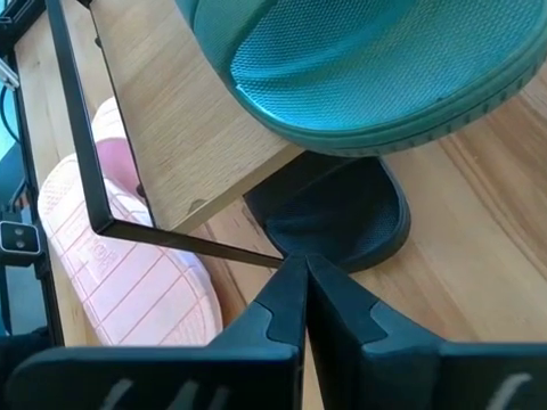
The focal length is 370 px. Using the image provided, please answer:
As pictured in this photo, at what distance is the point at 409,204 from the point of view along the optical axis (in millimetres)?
263

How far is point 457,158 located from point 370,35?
16.4 centimetres

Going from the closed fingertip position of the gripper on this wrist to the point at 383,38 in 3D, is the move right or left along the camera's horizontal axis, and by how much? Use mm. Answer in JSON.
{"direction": "right", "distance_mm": 25}

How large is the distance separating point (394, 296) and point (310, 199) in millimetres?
88

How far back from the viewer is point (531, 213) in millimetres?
227

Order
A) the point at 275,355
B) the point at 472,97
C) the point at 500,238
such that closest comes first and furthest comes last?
the point at 275,355 → the point at 472,97 → the point at 500,238

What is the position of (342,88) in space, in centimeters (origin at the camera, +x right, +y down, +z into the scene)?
(2.3, -3.9, 12.2)

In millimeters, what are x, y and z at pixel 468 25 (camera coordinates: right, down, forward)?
(55, -51, 104)

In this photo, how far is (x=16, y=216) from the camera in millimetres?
480

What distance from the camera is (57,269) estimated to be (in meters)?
0.43

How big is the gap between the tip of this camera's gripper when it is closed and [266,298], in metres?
0.04

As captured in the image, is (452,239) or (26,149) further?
(26,149)

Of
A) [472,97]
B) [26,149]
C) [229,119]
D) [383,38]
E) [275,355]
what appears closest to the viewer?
[275,355]

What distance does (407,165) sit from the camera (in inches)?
10.66

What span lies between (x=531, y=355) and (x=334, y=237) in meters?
0.22

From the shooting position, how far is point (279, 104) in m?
0.13

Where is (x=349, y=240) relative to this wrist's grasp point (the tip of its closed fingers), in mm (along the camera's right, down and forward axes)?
(40, 5, 138)

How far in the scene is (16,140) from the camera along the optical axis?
55.0 centimetres

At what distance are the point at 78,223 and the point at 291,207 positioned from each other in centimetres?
19.9

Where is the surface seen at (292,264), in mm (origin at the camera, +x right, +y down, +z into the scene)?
(5, 15, 95)

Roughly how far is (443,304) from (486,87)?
0.18 m

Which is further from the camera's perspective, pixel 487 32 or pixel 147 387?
pixel 487 32

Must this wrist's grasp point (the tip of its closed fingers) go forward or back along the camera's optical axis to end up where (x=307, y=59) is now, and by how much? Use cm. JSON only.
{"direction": "forward", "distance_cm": 2.5}

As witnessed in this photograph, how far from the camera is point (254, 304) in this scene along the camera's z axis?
2.83 inches

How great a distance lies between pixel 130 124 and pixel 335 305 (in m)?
0.17

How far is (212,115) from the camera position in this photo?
6.80 inches

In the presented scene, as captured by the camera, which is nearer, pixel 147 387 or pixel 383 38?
pixel 147 387
